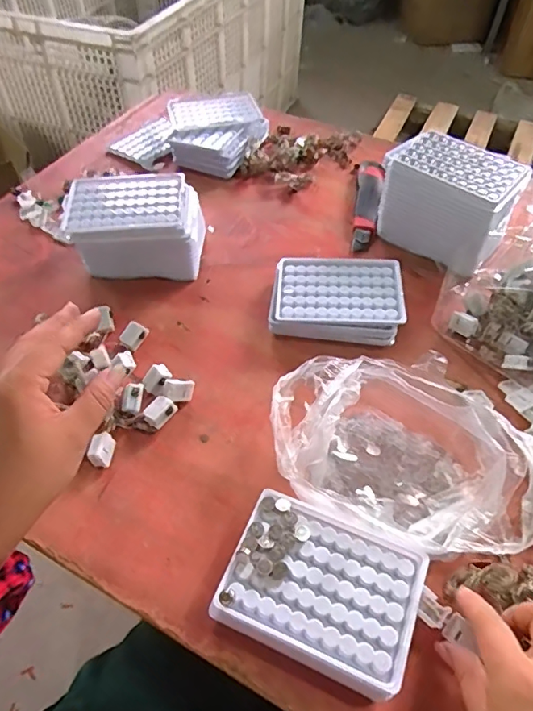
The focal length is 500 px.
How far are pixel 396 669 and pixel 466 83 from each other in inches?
88.25

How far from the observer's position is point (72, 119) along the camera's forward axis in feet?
3.97

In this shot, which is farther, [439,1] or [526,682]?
[439,1]

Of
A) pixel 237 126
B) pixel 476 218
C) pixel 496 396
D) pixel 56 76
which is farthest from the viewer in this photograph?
pixel 56 76

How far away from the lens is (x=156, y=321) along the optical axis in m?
0.54

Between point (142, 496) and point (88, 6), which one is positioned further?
point (88, 6)

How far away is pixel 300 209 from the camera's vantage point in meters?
0.67

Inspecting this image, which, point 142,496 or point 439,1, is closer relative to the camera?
point 142,496

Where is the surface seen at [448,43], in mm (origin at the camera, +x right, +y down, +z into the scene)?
(780, -1335, 2211)

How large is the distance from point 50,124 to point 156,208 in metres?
0.93

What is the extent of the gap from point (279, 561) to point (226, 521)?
74 mm

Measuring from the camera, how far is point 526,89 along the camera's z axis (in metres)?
1.93

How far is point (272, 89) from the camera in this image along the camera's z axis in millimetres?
1736

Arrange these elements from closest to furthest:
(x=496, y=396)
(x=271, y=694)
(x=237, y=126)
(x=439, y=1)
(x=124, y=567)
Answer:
(x=271, y=694), (x=124, y=567), (x=496, y=396), (x=237, y=126), (x=439, y=1)

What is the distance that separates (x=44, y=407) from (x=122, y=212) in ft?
1.01

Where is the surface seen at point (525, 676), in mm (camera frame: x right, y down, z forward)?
(140, 174, 267)

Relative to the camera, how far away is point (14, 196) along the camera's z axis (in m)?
0.67

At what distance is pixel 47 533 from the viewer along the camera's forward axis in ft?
1.30

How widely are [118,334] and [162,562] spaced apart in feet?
0.78

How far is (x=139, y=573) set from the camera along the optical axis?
14.77 inches

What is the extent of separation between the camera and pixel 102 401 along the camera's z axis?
1.098 ft

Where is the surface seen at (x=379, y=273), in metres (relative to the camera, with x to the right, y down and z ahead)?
(0.122, -0.088, 0.548)

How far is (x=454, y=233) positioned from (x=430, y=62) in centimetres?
193.0
